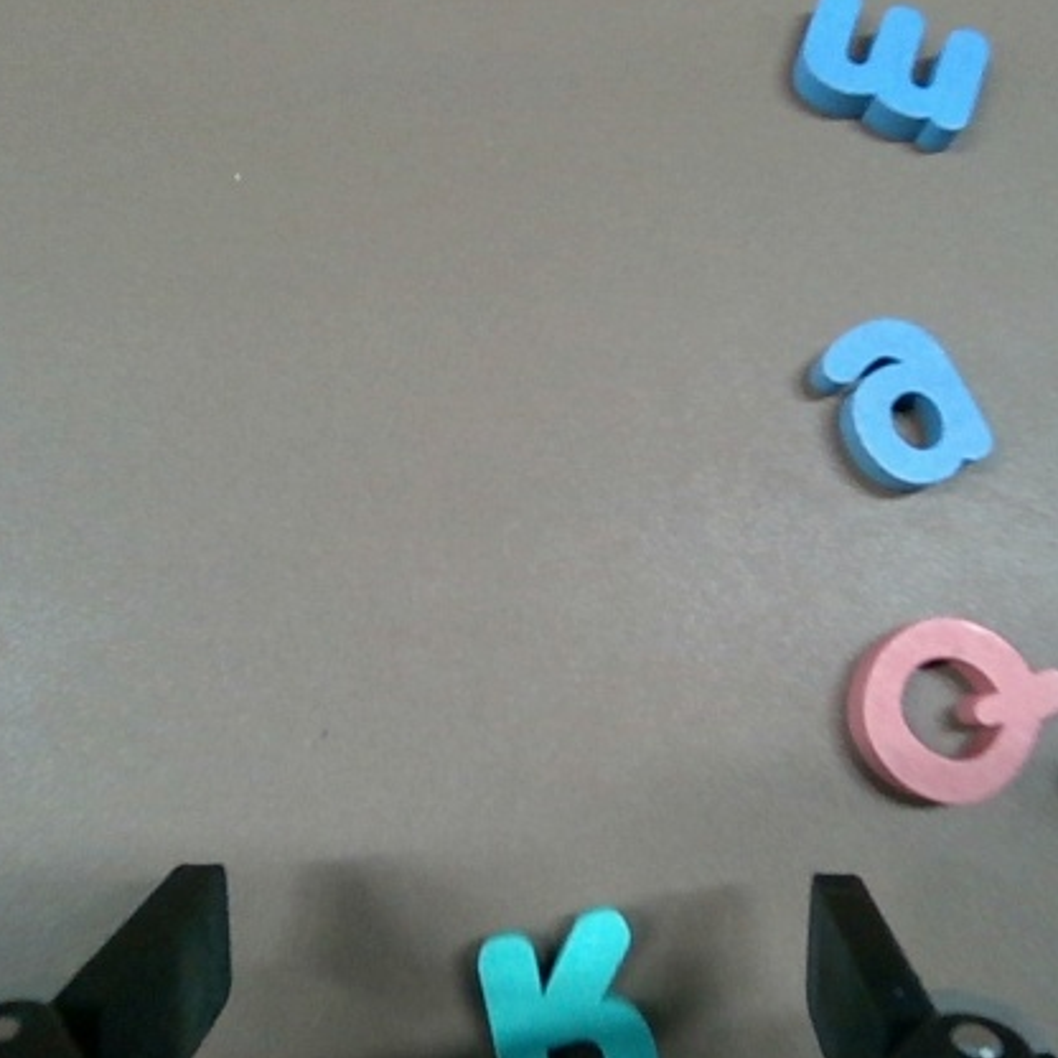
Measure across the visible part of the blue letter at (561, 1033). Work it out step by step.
Real size ≈ 2.4 cm
Edge pixels: (496, 1048), (643, 1015)
Size in pixels = sqrt((643 - 496)^2 + (1048 - 1015)^2) = 151 px
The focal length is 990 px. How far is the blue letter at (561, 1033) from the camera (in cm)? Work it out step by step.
Distance = focal length * real size / size in pixels = 990 * 2.4 / 151 = 15.7 cm
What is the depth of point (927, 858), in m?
0.18
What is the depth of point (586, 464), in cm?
18.4
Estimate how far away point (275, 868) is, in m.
0.17
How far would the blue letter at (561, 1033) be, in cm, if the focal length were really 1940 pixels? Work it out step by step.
Distance = focal length * real size / size in pixels = 1940 * 2.4 / 151 = 30.8 cm
